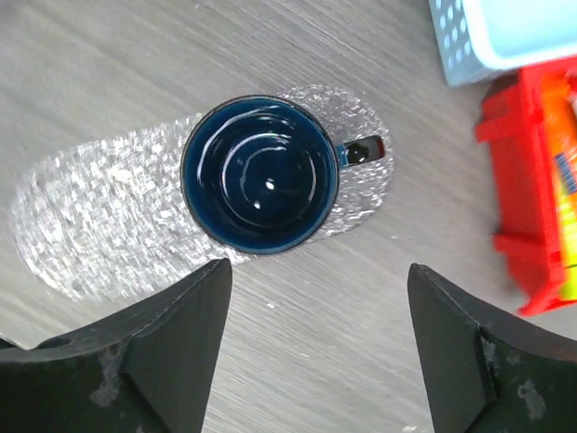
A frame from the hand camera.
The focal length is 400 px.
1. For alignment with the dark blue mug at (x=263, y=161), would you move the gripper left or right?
Left.
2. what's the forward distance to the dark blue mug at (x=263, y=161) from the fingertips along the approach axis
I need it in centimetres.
14.0cm ahead.
